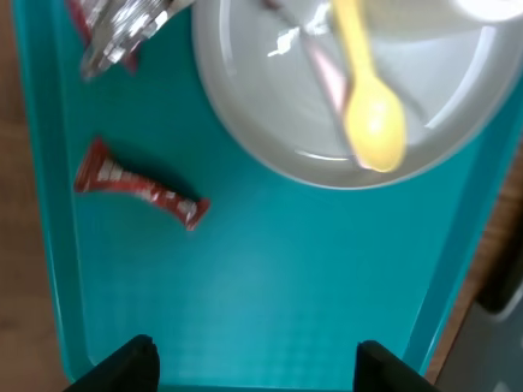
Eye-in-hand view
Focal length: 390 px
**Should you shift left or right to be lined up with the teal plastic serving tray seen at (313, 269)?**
right

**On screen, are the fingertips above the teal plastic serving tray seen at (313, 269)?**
no

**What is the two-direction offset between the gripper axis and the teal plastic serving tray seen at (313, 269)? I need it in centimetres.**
right by 4.3 cm, down by 9.6 cm

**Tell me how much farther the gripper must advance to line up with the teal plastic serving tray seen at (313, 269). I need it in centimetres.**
18.2 cm

